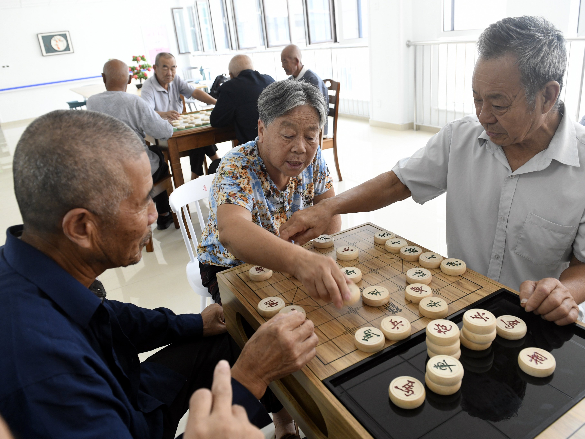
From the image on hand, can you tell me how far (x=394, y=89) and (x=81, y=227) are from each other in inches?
237

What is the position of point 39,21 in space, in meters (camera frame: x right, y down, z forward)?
(-6.97, -5.46, 11.49)

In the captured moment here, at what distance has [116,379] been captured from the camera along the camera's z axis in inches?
35.2

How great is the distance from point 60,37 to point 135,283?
11.6 meters

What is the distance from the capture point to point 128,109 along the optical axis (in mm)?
3611

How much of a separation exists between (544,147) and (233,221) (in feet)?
3.46

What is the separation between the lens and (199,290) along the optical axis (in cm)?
207

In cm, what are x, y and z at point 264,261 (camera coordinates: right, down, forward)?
(-8, 13, 126)

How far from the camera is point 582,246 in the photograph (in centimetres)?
127

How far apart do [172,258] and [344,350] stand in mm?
2724

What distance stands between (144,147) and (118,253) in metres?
0.28

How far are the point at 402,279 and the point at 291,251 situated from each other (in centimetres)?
34

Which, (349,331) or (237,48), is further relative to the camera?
(237,48)

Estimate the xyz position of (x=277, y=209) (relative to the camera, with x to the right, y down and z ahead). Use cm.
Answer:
(-7, -4, 176)

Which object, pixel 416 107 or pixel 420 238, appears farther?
pixel 416 107

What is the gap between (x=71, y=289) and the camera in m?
0.90

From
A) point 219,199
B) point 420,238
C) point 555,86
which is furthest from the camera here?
point 420,238

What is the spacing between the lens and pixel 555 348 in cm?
92

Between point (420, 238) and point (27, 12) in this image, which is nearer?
point (420, 238)

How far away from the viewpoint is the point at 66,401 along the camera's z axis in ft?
2.41

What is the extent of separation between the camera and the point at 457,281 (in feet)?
3.91

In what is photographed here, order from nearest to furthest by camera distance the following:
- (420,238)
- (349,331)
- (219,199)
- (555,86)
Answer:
1. (349,331)
2. (555,86)
3. (219,199)
4. (420,238)

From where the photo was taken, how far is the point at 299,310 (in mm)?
1104
